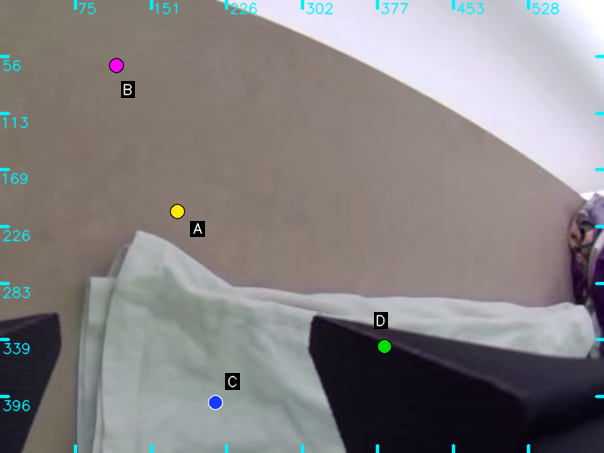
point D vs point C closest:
point D
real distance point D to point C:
21 cm
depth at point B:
26 cm
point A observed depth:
27 cm
